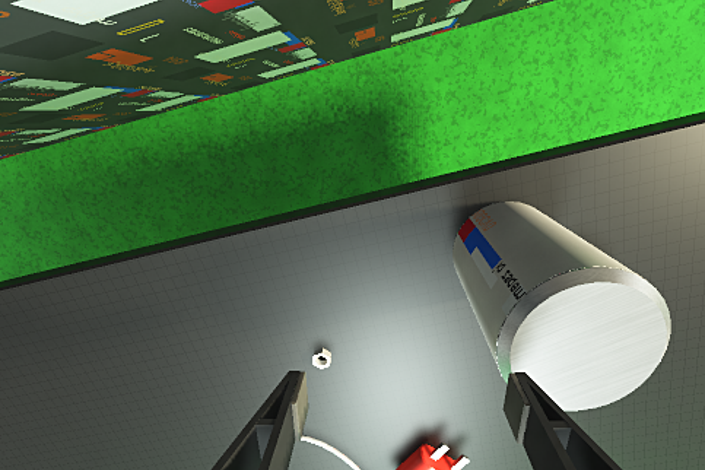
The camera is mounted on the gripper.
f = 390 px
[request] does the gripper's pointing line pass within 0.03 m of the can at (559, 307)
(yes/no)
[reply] No.
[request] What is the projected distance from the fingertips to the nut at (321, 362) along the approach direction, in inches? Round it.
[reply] 5 in.
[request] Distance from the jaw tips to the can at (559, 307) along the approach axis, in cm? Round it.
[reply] 1 cm along the approach axis.
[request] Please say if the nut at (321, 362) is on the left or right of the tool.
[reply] Left, I think.
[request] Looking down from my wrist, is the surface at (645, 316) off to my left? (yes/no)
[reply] No.
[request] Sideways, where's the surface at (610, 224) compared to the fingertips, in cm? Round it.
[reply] 14 cm right, more or less.
